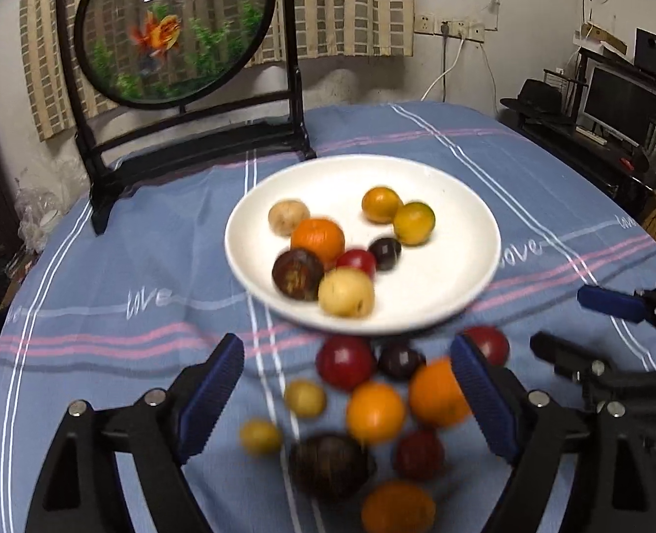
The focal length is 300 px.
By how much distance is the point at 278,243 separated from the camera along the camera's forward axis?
0.291 meters

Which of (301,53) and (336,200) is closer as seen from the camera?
(336,200)

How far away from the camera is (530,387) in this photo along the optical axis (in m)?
0.168

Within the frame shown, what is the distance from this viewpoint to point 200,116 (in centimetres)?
36.9

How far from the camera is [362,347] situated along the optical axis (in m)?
0.180

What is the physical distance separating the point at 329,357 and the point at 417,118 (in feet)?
1.630

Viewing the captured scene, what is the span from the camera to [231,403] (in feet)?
0.593

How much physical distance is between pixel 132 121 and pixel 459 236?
3.786 ft

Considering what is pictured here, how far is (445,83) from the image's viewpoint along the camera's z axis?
99.2cm

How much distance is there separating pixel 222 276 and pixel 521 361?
262 millimetres

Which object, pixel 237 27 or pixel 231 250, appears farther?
pixel 237 27

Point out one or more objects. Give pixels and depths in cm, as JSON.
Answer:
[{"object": "white plate", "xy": [444, 179], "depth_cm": 31.7}, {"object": "blue tablecloth", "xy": [567, 218], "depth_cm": 28.4}]

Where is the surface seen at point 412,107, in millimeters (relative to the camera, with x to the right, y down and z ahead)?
(176, -338, 560)

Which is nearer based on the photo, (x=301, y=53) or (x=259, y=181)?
(x=259, y=181)

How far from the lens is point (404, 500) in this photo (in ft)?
0.362

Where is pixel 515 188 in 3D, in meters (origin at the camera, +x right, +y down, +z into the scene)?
(0.249, -0.103, 0.336)

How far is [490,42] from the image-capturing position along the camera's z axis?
0.877 metres

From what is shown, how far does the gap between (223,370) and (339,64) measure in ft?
3.645
